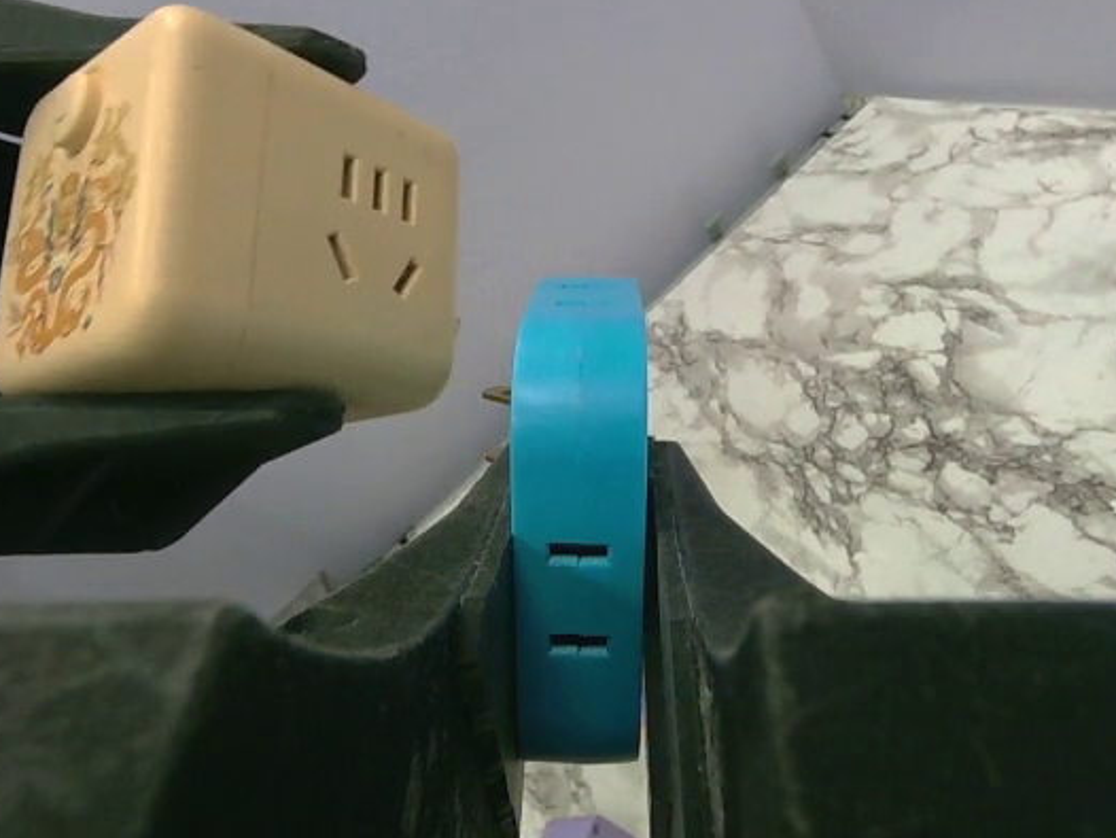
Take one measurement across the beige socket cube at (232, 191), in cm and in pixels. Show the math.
Real span ≈ 5.5 cm
Edge pixels: (218, 390), (244, 32)
Apparent span = √((244 - 218)² + (390 - 32)²) = 359 px
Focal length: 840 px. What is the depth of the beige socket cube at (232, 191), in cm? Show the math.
Distance from the camera = focal length × real span / apparent span = 840 × 5.5 / 359 = 12.9 cm
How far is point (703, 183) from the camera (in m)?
0.872
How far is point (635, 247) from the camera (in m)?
0.854
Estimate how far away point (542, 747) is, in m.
0.104
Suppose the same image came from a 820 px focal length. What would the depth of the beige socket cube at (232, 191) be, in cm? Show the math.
Distance from the camera = focal length × real span / apparent span = 820 × 5.5 / 359 = 12.6 cm
